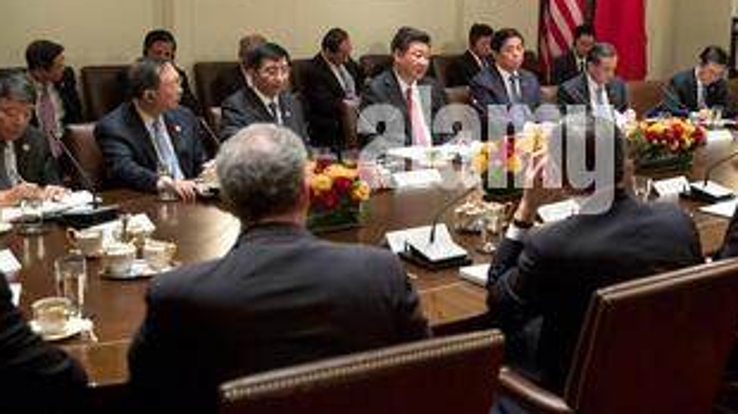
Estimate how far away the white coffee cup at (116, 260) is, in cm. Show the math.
Edges: (119, 241), (119, 277)
Actual size across the line of sight: about 9.1 cm
Size in the image = 277 - 241 = 36 px
Focal length: about 920 px
Depth = focal length * actual size / size in the image = 920 * 9.1 / 36 = 232.6 cm
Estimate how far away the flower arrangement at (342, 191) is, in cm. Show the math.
Edges: (335, 160), (335, 230)
Actual size across the line of sight: about 21.5 cm
Size in the image = 230 - 160 = 70 px
Depth = focal length * actual size / size in the image = 920 * 21.5 / 70 = 282.6 cm
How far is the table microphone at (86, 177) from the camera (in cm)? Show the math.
Edges: (67, 127), (96, 223)
Actual size across the line of sight: about 30.9 cm
Size in the image = sqrt((96 - 67)^2 + (223 - 127)^2) = 100 px
Depth = focal length * actual size / size in the image = 920 * 30.9 / 100 = 284.3 cm
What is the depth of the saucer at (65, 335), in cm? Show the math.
Edges: (33, 331), (93, 325)
Actual size across the line of sight: about 12.9 cm
Size in the image = sqrt((93 - 33)^2 + (331 - 325)^2) = 60 px
Depth = focal length * actual size / size in the image = 920 * 12.9 / 60 = 197.8 cm
